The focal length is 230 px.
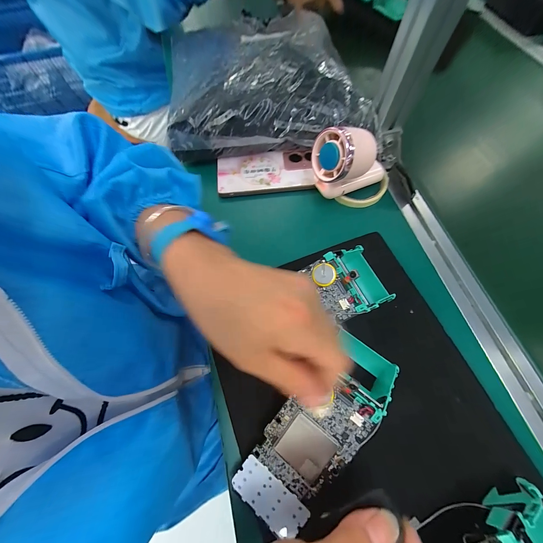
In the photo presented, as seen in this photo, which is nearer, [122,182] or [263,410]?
[122,182]

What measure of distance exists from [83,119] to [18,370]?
0.214 m

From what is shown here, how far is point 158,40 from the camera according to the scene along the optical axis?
0.504m

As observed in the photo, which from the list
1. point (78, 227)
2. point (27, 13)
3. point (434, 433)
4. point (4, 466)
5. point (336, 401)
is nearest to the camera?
point (4, 466)

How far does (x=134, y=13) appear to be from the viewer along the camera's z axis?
0.433 meters

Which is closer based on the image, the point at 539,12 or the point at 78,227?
the point at 78,227

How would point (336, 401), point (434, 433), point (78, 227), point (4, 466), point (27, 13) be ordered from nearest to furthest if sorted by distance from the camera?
point (4, 466) < point (78, 227) < point (336, 401) < point (434, 433) < point (27, 13)

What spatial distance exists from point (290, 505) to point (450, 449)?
0.517 feet

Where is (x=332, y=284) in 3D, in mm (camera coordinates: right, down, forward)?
(62, 13, 235)

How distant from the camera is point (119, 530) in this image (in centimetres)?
16.1

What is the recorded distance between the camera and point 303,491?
19.3 cm

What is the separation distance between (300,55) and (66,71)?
1540 millimetres

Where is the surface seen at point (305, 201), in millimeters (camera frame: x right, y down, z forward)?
(51, -106, 348)

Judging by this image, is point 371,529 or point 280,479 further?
point 280,479

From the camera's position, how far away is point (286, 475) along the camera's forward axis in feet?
0.646

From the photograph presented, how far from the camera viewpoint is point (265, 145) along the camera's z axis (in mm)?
338

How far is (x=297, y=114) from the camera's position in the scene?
317 millimetres

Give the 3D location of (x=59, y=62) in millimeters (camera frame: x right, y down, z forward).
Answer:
(-1052, -1040, 1146)

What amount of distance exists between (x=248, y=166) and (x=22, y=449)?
14.19 inches

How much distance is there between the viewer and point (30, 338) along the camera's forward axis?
11.3 centimetres

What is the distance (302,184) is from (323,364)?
0.277 meters

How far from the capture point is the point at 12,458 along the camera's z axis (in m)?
0.127
